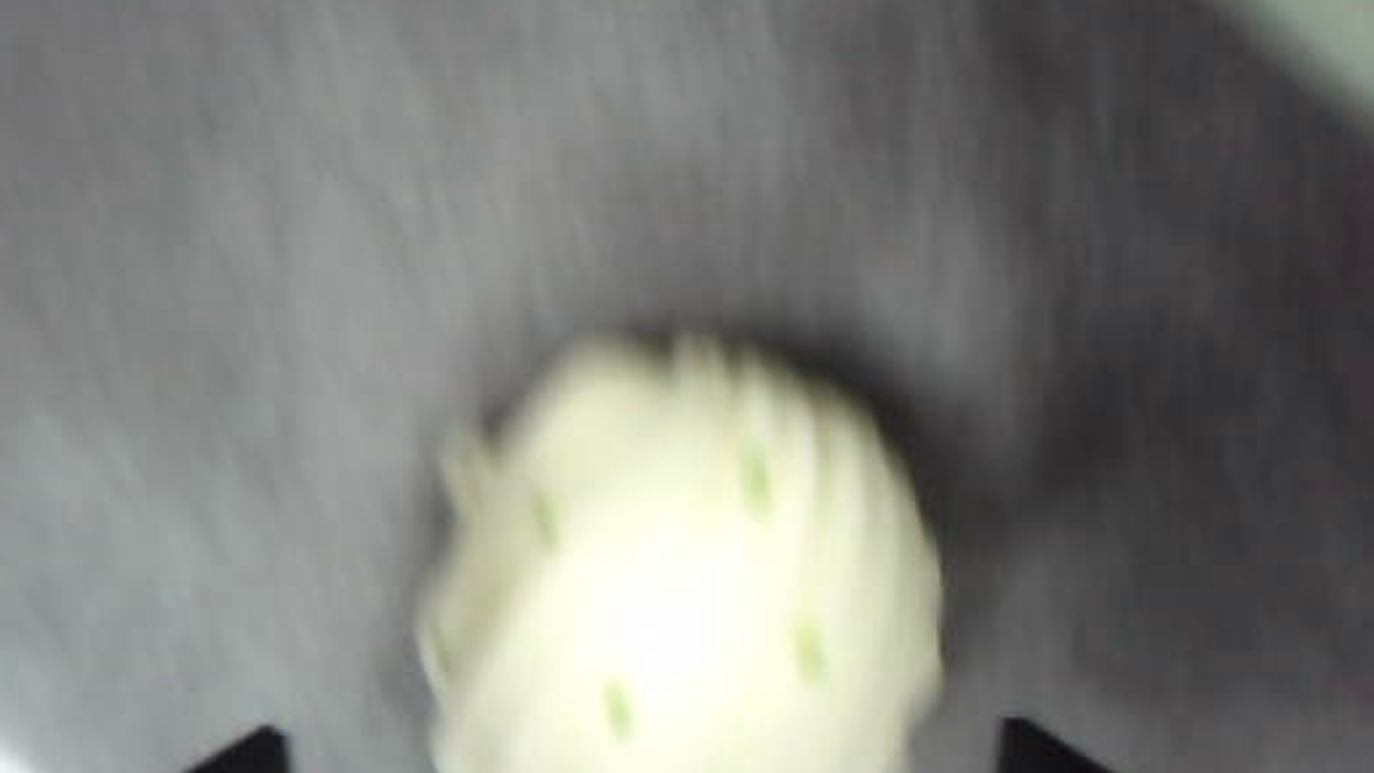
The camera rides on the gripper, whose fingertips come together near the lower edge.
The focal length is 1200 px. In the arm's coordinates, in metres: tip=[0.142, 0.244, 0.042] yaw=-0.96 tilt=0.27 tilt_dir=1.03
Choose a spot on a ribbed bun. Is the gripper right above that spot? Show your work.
Ribbed bun: pixel (684, 619)
Going straight down, the gripper lands at: (647, 764)
Offset right in the image ~ 0.004 m
Offset up in the image ~ 0.016 m
Image right, in the arm's axes = (cos(yaw), sin(yaw)) = (cos(-0.96), sin(-0.96)) = (0.574, -0.819)
Image up, in the arm's axes = (-sin(yaw), cos(yaw)) = (0.819, 0.574)
Move = offset right * image right + offset up * image up = 0.004 * (0.574, -0.819) + 0.016 * (0.819, 0.574) = (0.015, 0.006) m
Goal = tip + move = (0.142, 0.244) + (0.015, 0.006) = (0.157, 0.250) m
Length of the move = sqrt(0.015**2 + 0.006**2) = 0.016 m
Lined up (within 0.02 m)? 0.016 < 0.02, so yes
